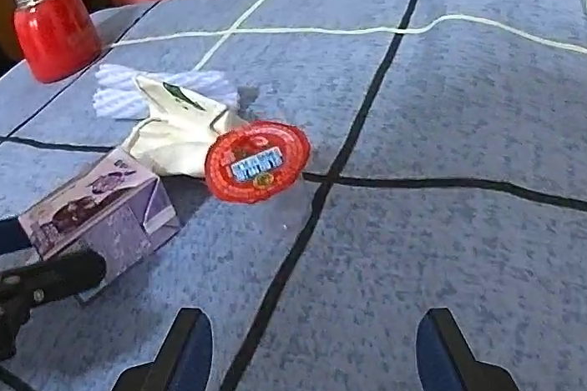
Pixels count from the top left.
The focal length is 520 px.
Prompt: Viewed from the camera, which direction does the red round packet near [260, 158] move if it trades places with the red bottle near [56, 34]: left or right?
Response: left

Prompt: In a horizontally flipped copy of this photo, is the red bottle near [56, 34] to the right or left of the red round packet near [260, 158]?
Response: right

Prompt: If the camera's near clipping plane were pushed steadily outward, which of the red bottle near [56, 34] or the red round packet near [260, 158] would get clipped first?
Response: the red round packet

